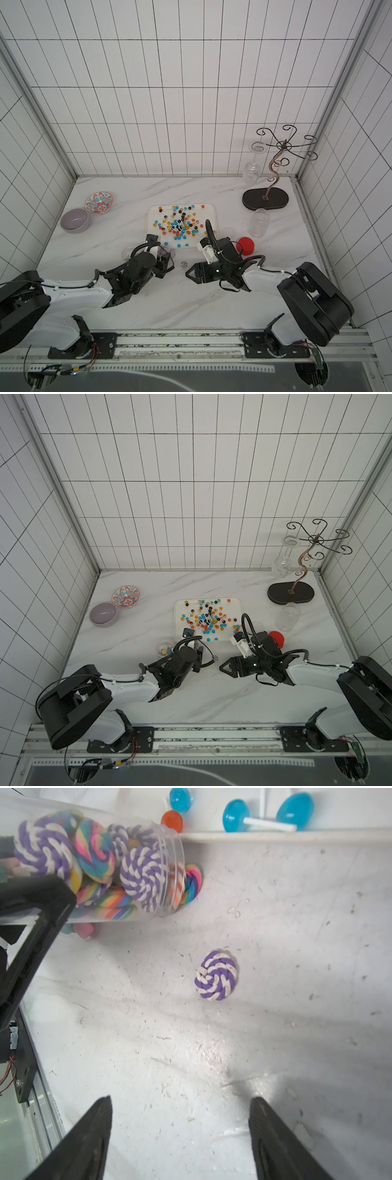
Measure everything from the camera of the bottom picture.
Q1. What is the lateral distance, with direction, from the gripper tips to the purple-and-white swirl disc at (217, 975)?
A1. right by 2.0 centimeters

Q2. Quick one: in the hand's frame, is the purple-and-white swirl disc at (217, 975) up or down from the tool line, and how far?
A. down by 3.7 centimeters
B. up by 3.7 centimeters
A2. B

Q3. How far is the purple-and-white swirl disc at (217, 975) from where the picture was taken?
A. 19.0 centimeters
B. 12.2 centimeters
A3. B

